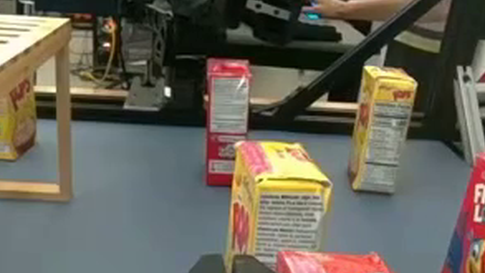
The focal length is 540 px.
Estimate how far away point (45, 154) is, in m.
0.623
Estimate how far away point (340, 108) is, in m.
0.803
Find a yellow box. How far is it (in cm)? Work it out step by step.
Position in the image: (386, 88)
Endpoints: (371, 190), (391, 68)
Size in pixels = √((391 - 371)² + (190 - 68)²) = 124 px
Actual size ≈ 12.8 cm
Distance from the camera = focal length × actual size / size in pixels = 540 × 12.8 / 124 = 55.7 cm
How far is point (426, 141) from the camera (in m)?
0.755
